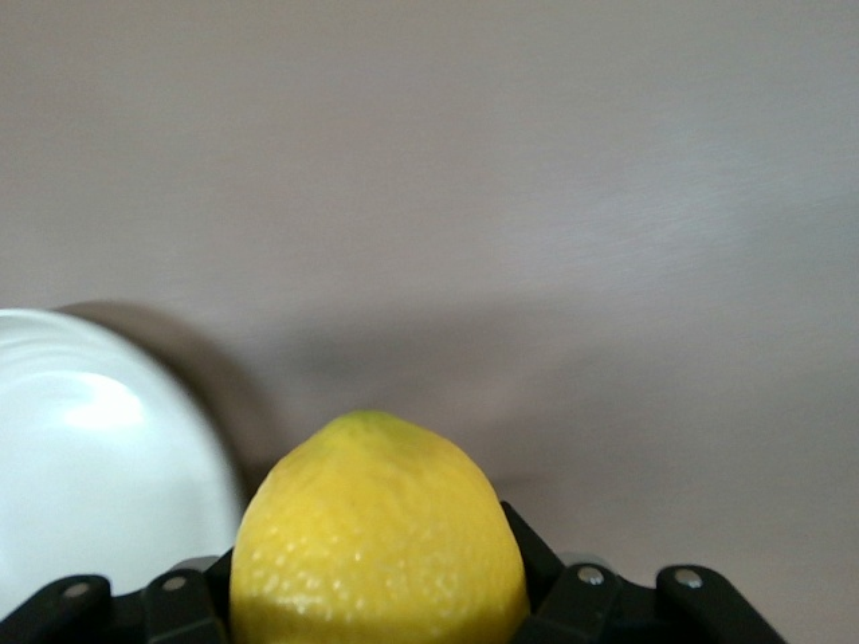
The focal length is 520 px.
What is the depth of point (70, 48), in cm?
22.2
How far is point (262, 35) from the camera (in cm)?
21.0
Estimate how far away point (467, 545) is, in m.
0.11
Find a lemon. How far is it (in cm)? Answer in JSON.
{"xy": [373, 540], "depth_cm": 10.2}
